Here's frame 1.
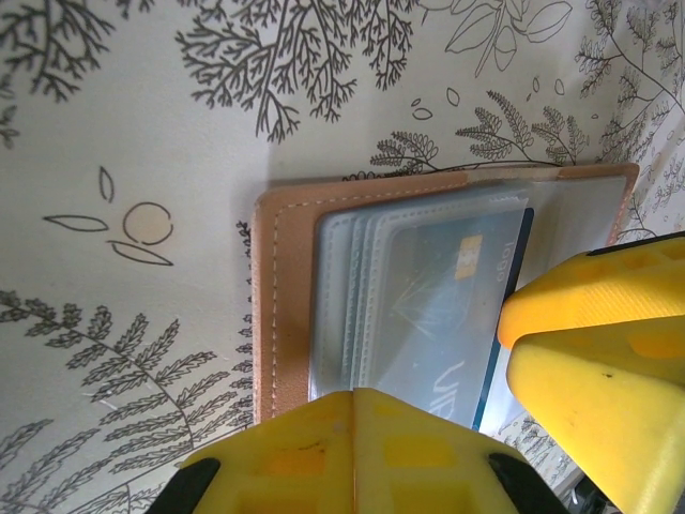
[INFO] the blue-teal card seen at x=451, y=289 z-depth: 10.4 cm
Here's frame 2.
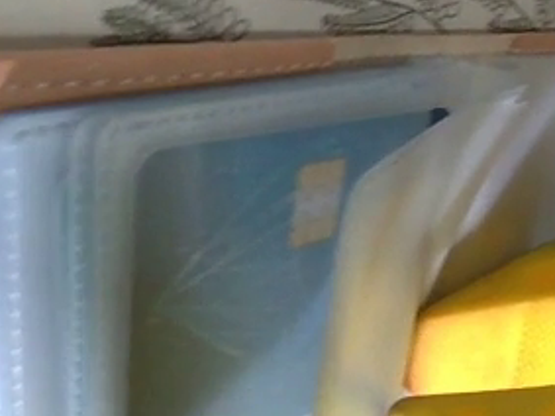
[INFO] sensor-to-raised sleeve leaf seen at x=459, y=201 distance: 13.5 cm
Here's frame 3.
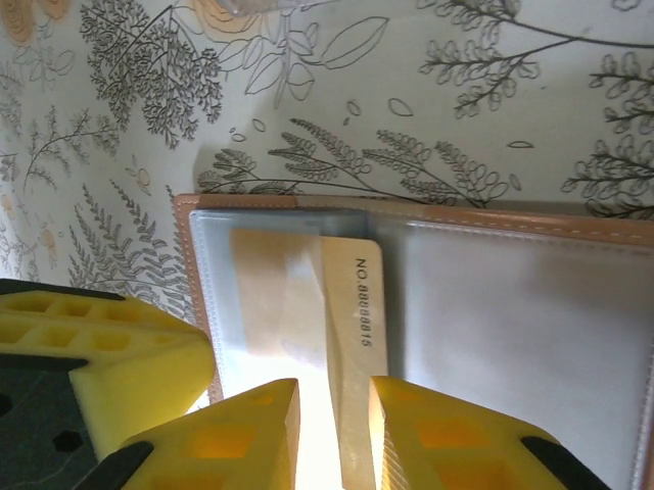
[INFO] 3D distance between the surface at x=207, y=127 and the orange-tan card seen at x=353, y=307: 8.1 cm
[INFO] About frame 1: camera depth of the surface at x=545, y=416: 9.6 cm
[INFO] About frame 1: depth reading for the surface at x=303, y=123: 7.7 cm
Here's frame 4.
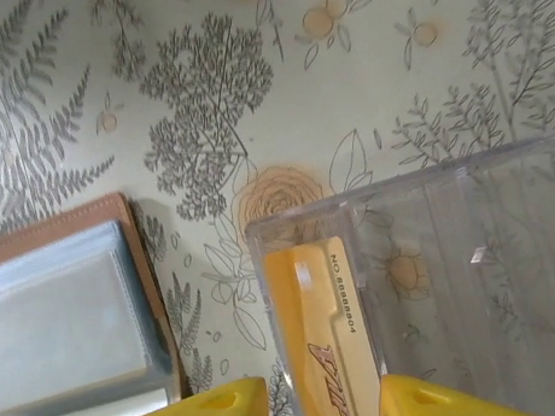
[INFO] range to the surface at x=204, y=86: 20.4 cm
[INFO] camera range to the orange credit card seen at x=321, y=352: 16.0 cm
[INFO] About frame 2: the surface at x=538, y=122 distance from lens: 14.5 cm
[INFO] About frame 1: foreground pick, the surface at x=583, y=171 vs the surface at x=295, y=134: The surface at x=295, y=134
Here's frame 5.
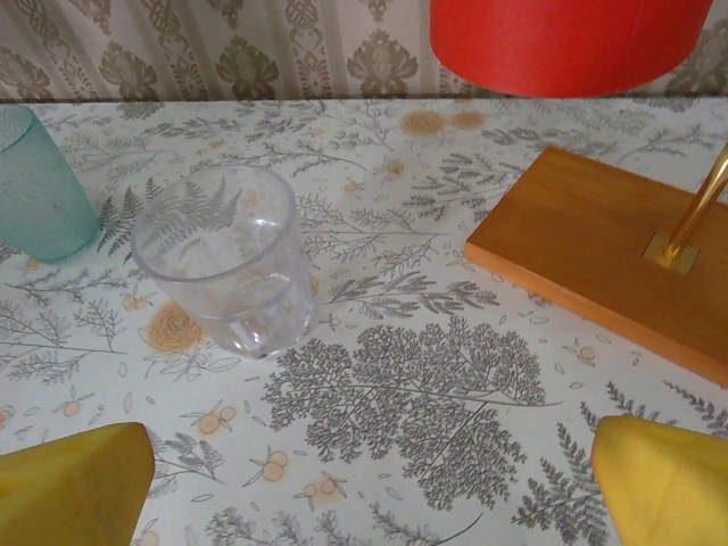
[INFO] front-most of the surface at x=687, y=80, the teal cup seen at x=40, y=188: The teal cup seen at x=40, y=188
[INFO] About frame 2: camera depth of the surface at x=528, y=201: 15.4 cm
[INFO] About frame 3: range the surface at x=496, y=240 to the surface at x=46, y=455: 11.6 cm
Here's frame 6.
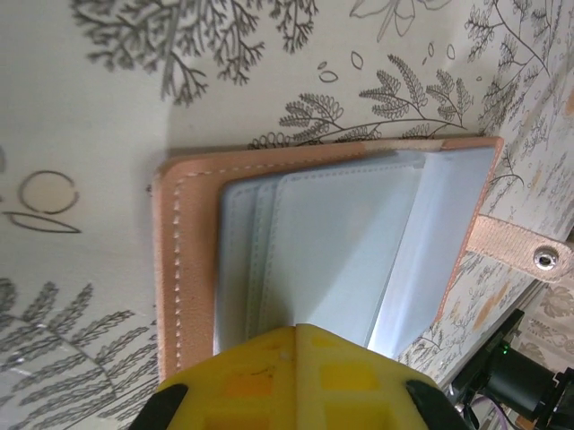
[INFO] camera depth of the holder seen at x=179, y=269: 7.2 cm
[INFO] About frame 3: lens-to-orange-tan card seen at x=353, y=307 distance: 10.7 cm
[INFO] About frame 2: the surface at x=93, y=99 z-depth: 8.4 cm
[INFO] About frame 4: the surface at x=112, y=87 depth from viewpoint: 21.8 cm
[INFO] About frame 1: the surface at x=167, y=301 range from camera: 7.3 cm
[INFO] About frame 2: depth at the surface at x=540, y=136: 14.7 cm
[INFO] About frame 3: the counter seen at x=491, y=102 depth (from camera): 8.6 cm
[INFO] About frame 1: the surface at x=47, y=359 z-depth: 6.4 cm
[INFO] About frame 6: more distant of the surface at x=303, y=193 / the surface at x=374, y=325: The surface at x=374, y=325
